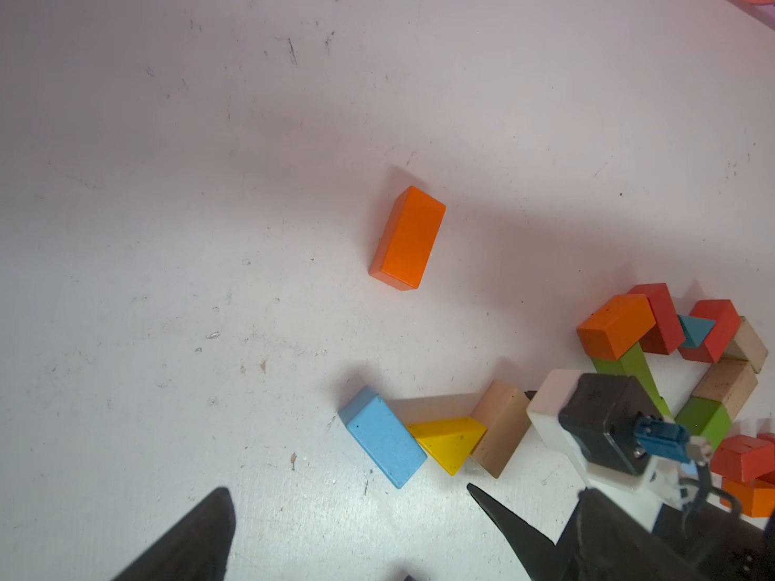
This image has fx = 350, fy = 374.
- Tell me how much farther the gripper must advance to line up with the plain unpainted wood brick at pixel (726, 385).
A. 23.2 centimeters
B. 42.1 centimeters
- A
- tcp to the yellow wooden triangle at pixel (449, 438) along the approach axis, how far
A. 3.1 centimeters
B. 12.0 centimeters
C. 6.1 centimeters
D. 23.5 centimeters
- B
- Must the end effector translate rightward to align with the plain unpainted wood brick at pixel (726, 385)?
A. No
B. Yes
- B
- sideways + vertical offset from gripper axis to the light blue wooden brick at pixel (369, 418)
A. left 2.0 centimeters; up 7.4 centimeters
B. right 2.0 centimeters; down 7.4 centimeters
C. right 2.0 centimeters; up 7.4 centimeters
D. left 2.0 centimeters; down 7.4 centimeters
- D
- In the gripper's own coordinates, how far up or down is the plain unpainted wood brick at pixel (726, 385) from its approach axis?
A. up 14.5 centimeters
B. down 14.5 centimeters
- B
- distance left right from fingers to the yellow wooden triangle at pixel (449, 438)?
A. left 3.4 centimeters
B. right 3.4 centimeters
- B
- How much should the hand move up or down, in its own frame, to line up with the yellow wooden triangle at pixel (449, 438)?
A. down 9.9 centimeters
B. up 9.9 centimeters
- A
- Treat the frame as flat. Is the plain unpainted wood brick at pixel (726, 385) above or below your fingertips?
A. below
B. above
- B
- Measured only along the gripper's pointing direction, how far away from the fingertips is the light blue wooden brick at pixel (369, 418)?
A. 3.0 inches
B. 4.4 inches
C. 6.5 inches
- B
